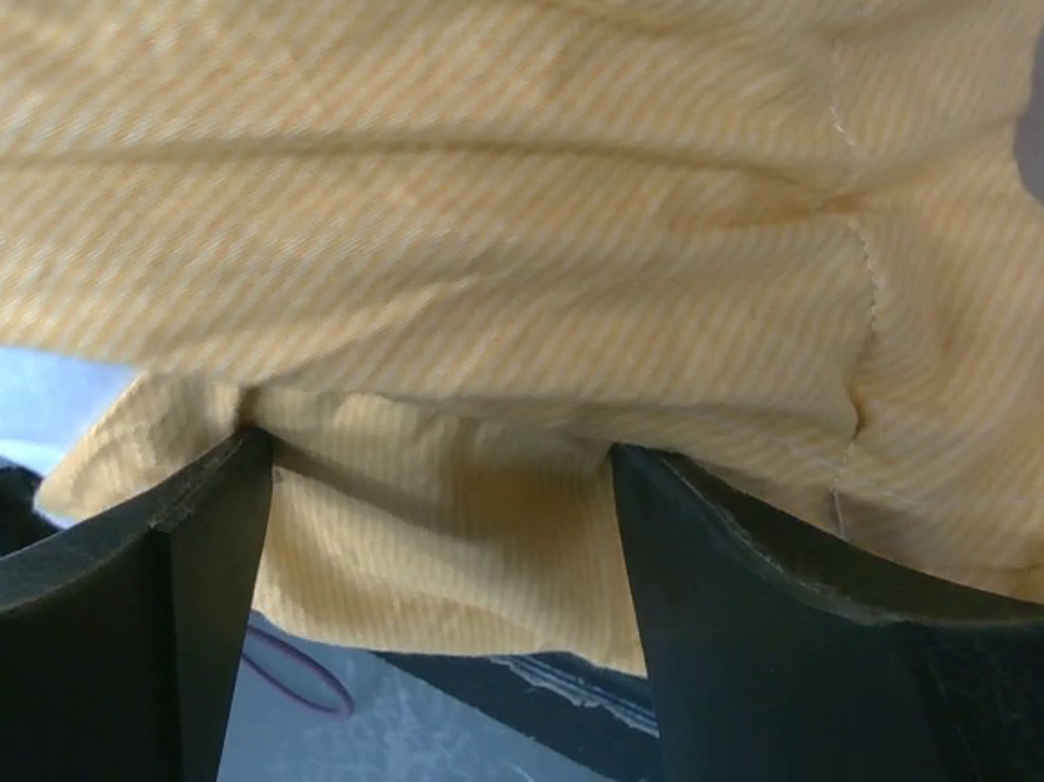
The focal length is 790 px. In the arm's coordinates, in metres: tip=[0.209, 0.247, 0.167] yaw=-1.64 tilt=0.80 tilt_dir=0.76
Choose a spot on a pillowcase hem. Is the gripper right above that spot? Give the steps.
Pillowcase hem: at (447, 530)
Where the gripper would land: (441, 441)
Error right in the picture ≈ 0.010 m
Error up in the picture ≈ -0.008 m
Picture right, in the arm's axes = (cos(yaw), sin(yaw)) = (cos(-1.64), sin(-1.64)) = (-0.069, -0.998)
Picture up, in the arm's axes = (-sin(yaw), cos(yaw)) = (0.998, -0.069)
Move = error right * picture right + error up * picture up = 0.010 * (-0.069, -0.998) + (-0.008) * (0.998, -0.069) = (-0.009, -0.009) m
New position = tip + move = (0.209, 0.247) + (-0.009, -0.009) = (0.200, 0.238) m
Length of the move = sqrt((-0.009)^2 + (-0.009)^2) = 0.013 m
Lined up (within 0.02 m)? 0.013 < 0.02, so yes
